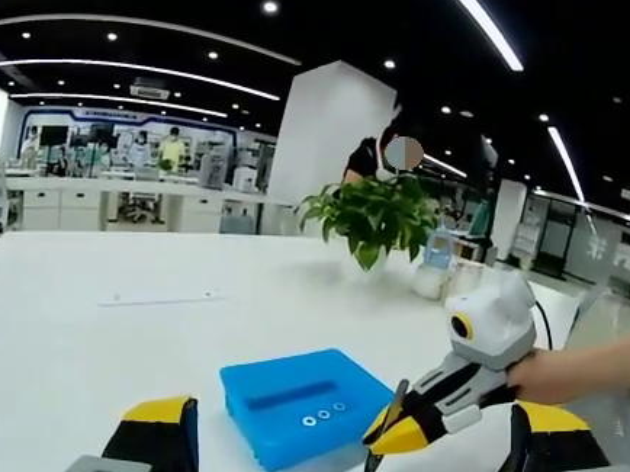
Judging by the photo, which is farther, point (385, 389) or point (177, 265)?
point (177, 265)

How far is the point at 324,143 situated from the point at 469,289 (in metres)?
2.70

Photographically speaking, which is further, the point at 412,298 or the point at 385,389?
the point at 412,298

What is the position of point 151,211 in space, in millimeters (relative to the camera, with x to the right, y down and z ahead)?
(-2686, -434, 4497)

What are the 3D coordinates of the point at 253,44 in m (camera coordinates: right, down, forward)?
(-0.870, -2.444, 3.319)

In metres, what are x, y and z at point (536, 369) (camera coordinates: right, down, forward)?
(0.192, 0.117, 0.198)

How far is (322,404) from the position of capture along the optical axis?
34.1cm

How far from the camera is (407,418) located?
21.8cm

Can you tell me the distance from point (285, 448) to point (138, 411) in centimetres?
19.4

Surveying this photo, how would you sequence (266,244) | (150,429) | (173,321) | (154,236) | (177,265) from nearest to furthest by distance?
(150,429)
(173,321)
(177,265)
(154,236)
(266,244)

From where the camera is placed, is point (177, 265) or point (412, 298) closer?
point (177, 265)

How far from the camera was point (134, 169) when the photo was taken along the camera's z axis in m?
4.48

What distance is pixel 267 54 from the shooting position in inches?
139.38

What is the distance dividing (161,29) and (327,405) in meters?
4.46

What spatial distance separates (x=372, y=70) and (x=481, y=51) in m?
1.43

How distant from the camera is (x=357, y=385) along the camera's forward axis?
0.35 meters

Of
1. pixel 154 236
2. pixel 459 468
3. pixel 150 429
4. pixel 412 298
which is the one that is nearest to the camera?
pixel 150 429

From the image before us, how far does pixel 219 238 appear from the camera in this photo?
110.4 cm

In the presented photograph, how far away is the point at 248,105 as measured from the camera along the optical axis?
5.40 meters

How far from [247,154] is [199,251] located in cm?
515.3

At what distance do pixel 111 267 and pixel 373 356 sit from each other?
0.63 metres

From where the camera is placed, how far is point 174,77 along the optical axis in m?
4.60

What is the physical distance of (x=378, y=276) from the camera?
3.245 feet
